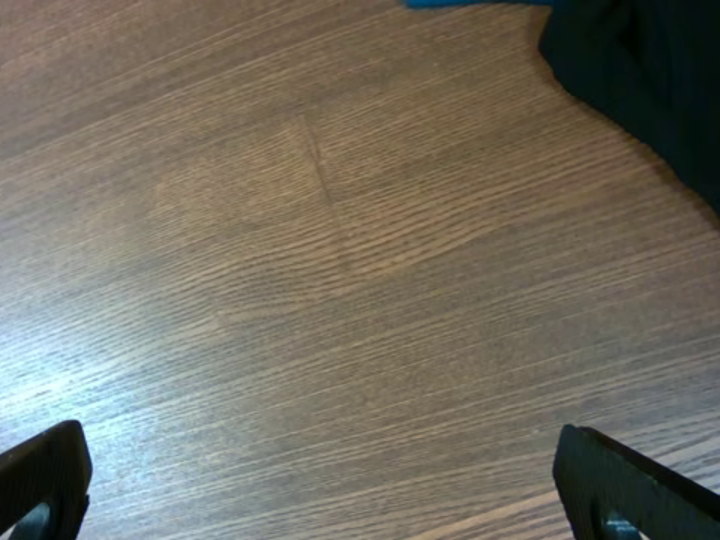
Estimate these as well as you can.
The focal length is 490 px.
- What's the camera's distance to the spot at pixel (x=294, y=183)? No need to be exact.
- Roughly 26 cm from the viewpoint.
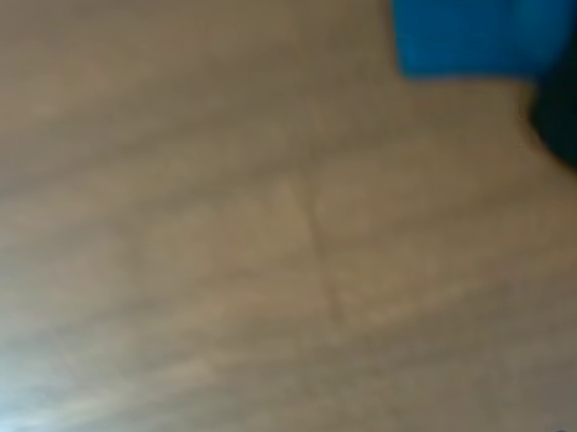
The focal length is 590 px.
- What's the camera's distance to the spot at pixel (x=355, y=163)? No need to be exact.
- Roughly 34 cm from the viewpoint.
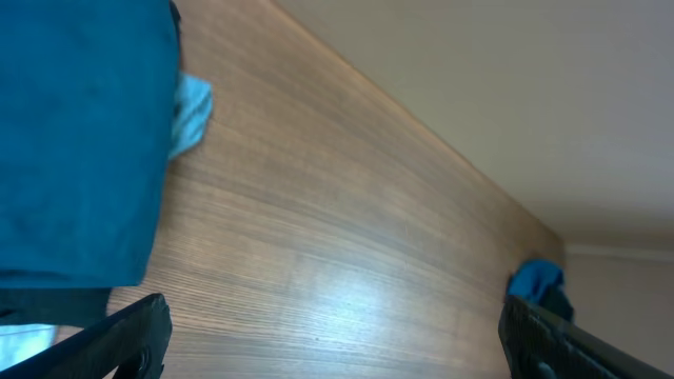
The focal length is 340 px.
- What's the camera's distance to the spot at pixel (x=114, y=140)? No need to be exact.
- Roughly 21 cm from the viewpoint.
